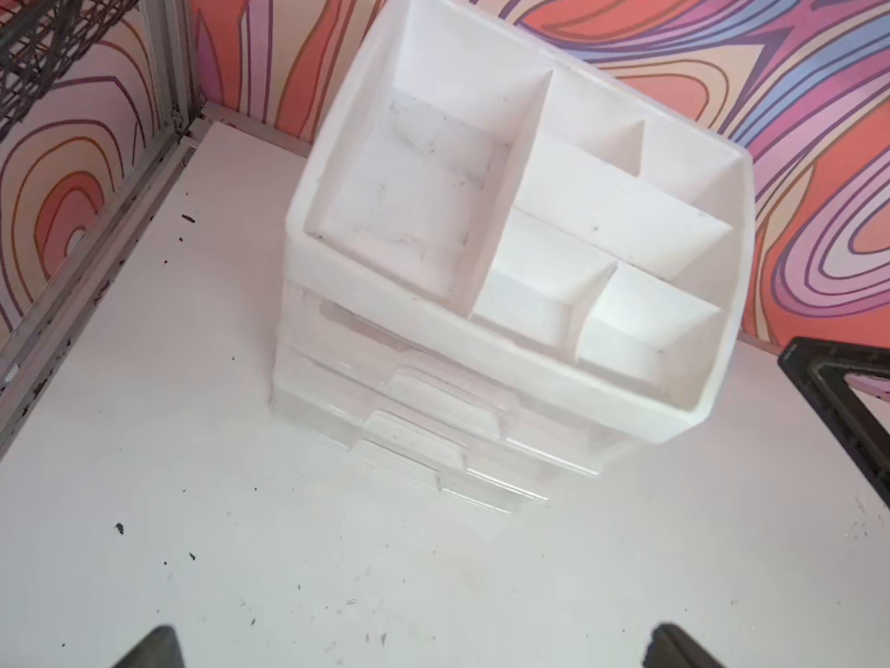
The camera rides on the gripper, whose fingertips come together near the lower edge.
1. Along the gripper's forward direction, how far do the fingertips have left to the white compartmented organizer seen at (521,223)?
0.209 metres
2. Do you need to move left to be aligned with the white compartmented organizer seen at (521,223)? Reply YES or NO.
NO
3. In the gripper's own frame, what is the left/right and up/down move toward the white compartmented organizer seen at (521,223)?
0.056 metres right and 0.028 metres up
